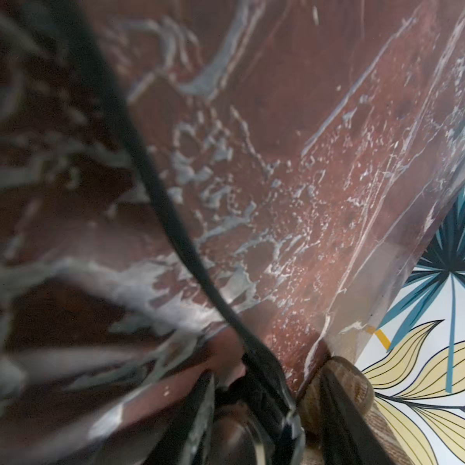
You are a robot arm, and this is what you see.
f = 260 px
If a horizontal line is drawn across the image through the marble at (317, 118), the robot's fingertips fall below it.
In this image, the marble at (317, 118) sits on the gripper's right.
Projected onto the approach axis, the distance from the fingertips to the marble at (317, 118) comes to 27 mm.
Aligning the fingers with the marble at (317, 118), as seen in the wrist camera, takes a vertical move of 81 mm up.
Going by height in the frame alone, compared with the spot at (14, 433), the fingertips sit higher.
